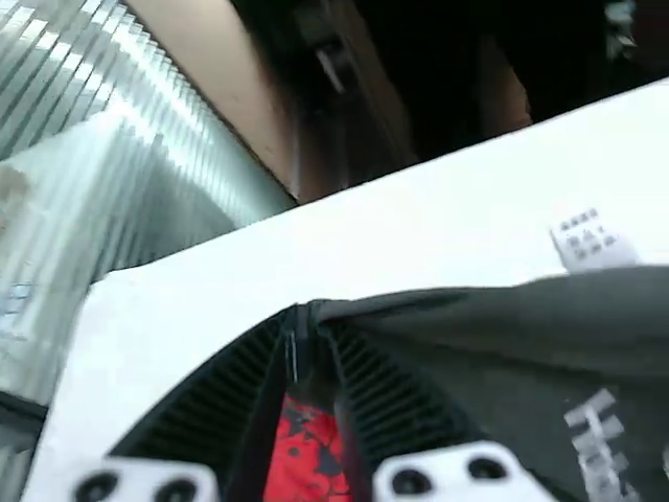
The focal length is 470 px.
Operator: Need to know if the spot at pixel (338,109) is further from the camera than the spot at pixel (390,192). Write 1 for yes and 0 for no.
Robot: 1
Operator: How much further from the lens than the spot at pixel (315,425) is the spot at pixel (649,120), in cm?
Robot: 7.0 centimeters
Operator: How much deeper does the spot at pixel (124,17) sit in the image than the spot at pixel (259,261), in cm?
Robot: 53.1 centimeters
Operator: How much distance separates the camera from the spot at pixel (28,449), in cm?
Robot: 55.4 centimeters
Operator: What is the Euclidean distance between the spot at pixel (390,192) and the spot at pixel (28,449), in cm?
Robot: 51.7 centimeters
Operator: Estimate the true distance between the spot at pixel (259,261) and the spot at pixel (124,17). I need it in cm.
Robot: 85.6 centimeters
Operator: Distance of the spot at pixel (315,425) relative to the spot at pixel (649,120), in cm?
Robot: 41.5 centimeters
